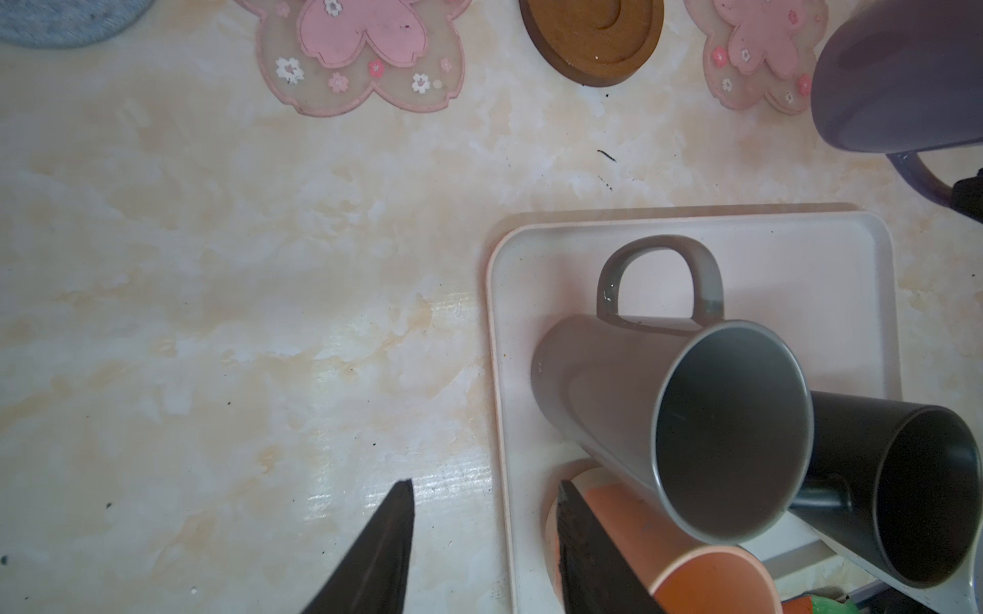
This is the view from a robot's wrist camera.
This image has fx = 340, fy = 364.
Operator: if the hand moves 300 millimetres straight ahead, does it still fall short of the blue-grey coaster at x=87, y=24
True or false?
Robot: False.
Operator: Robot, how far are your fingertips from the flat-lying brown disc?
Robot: Distance is 275 millimetres.
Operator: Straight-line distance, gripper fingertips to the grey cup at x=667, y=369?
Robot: Around 77 millimetres, I'd say.
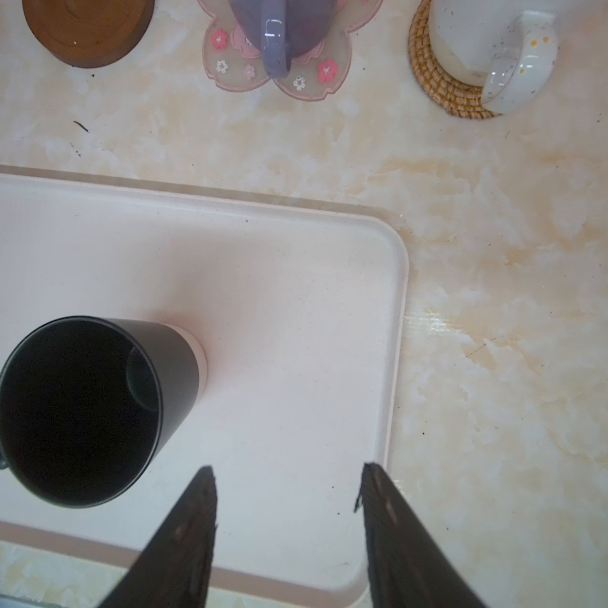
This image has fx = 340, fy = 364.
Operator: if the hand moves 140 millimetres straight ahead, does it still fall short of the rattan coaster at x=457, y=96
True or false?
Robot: True.
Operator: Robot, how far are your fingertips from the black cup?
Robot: Distance is 162 millimetres.
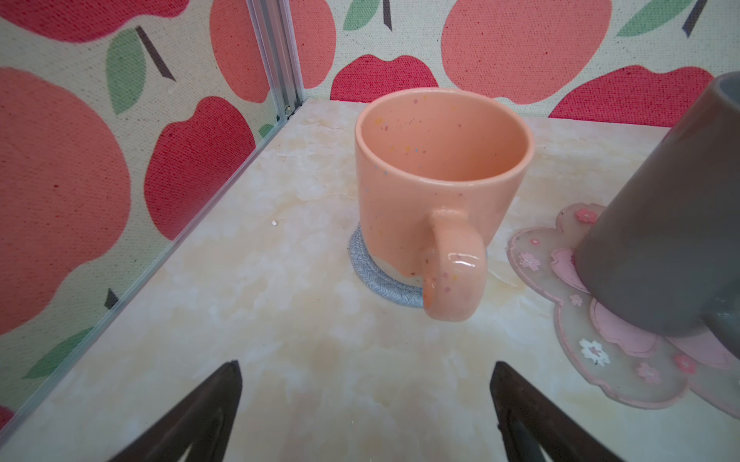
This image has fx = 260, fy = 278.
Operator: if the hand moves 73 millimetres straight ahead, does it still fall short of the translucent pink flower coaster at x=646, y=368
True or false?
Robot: False.
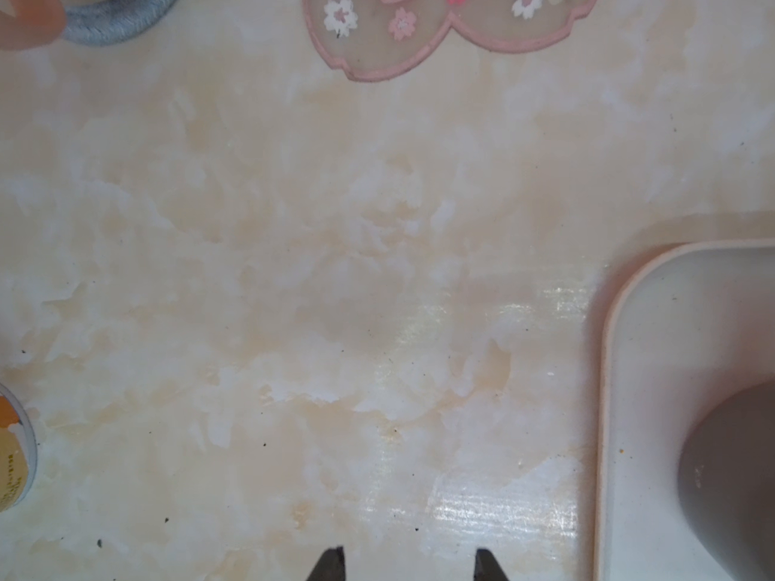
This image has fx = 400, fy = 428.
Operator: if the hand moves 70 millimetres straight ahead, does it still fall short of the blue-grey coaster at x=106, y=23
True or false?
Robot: True.
